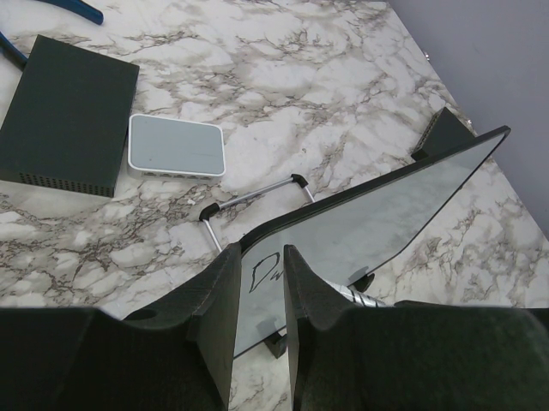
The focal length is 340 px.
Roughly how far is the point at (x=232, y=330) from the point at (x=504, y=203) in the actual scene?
71.4 centimetres
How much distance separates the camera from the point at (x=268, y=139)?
45.6 centimetres
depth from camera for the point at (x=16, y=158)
29.0 centimetres
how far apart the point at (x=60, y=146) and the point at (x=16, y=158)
3.5 centimetres
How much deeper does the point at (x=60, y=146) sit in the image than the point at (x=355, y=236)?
6.1 centimetres
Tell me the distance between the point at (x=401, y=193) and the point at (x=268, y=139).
25.5 centimetres
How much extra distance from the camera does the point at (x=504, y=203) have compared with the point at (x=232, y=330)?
53.9 centimetres
